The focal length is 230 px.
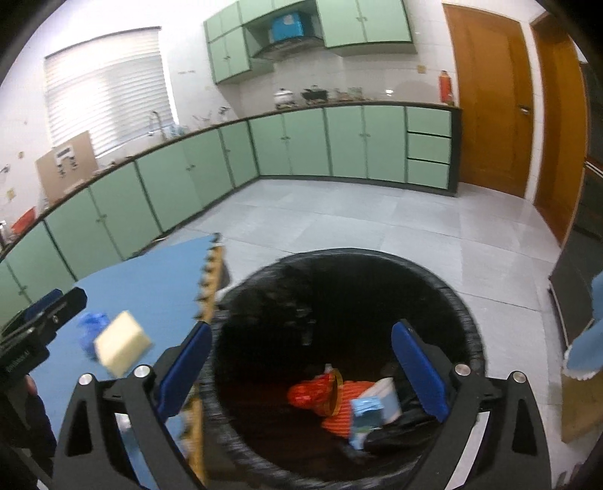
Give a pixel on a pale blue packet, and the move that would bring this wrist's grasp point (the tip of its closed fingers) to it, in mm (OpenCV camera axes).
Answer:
[367, 412], offset (103, 212, 167)

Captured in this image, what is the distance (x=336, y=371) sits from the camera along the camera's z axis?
408 mm

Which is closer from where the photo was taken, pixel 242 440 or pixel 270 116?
pixel 242 440

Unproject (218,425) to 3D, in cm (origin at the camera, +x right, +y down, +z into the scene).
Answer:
(-8.0, 16.0, 16.5)

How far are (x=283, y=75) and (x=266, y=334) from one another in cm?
295.3

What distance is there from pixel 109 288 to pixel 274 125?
2.232 m

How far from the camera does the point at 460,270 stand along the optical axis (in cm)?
98.3

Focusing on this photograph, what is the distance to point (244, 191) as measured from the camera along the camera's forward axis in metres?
2.368

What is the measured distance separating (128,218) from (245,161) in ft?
4.660

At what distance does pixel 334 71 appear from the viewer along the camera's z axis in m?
1.894

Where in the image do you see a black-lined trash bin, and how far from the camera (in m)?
(464, 314), 0.225 m

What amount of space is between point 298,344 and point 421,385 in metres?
0.326

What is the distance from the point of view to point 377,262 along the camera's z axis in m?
0.338

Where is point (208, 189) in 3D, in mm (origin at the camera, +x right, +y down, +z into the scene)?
(-902, -644, 2032)

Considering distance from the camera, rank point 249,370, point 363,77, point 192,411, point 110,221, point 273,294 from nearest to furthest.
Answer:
point 192,411 < point 249,370 < point 273,294 < point 110,221 < point 363,77

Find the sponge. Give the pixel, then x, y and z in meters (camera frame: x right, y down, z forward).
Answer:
(123, 345), at (-0.256, 0.127, 0.238)

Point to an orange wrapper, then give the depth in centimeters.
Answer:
(320, 392), 35.7 centimeters

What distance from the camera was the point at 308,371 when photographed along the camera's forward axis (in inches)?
16.12

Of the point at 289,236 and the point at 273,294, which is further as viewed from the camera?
the point at 289,236

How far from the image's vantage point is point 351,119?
1714 millimetres

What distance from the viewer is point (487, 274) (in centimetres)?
91.2
